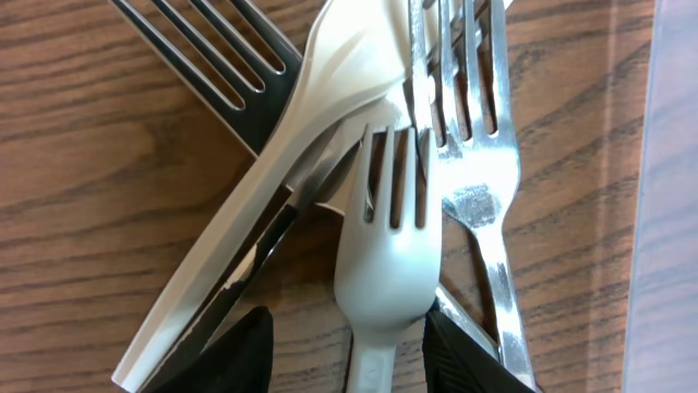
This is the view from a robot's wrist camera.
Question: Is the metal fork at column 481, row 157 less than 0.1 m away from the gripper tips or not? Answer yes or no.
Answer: Yes.

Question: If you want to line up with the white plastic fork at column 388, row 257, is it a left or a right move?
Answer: Right, judging by the image.

